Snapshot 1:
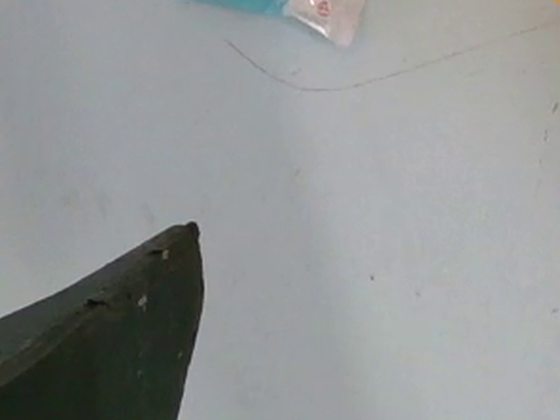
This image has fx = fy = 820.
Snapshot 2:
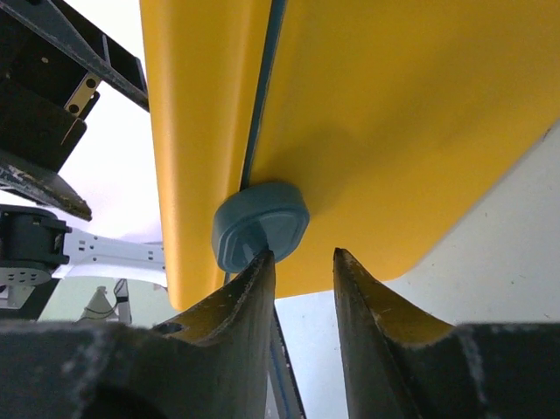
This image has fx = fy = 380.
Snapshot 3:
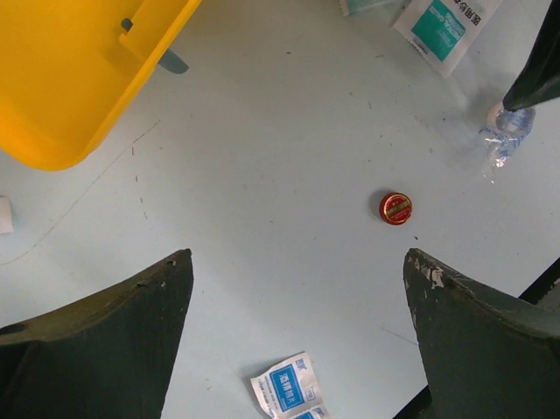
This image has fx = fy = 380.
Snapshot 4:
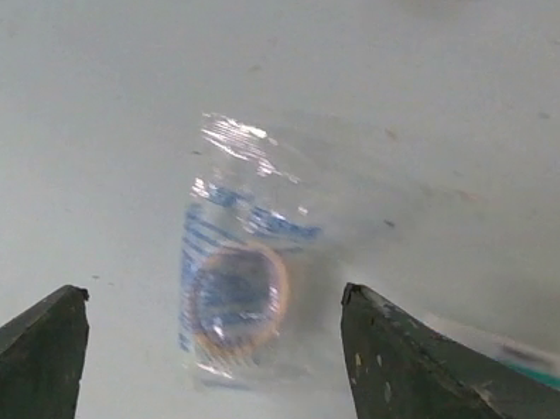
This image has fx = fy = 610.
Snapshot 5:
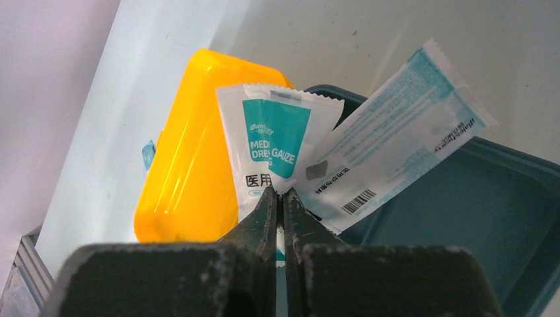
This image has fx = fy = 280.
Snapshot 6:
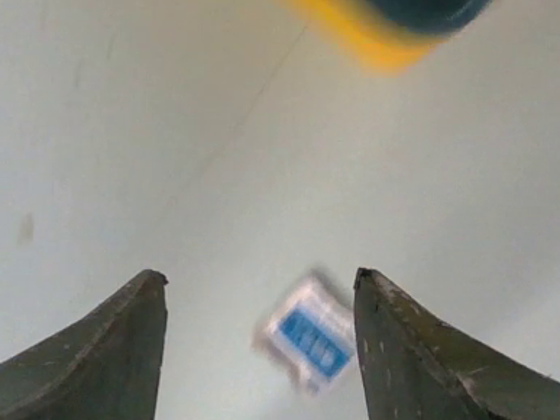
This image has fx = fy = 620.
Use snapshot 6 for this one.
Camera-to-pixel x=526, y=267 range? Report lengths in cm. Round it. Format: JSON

{"result_cm": 32}

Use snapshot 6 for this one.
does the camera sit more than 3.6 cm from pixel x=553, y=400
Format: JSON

{"result": true}

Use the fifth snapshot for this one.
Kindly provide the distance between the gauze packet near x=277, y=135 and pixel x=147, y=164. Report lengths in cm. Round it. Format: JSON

{"result_cm": 38}

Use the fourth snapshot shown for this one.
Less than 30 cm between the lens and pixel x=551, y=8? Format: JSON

{"result": true}

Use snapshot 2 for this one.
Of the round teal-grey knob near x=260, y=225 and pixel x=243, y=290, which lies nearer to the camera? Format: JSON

{"result": "pixel x=243, y=290"}

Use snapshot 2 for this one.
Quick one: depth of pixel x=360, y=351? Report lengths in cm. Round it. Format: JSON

{"result_cm": 8}

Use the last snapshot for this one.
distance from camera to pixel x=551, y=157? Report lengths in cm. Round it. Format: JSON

{"result_cm": 32}

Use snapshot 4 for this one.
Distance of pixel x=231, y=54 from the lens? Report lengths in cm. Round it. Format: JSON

{"result_cm": 19}

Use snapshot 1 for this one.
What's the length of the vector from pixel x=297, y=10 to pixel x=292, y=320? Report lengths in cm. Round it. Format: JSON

{"result_cm": 12}

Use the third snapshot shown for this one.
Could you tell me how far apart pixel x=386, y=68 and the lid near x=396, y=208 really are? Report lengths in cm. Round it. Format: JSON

{"result_cm": 11}

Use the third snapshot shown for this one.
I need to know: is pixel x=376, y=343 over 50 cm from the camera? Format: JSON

{"result": false}

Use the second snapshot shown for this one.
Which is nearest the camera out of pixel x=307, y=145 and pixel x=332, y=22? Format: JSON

{"result": "pixel x=332, y=22"}

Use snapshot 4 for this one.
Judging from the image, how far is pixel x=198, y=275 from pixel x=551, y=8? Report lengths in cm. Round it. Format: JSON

{"result_cm": 13}

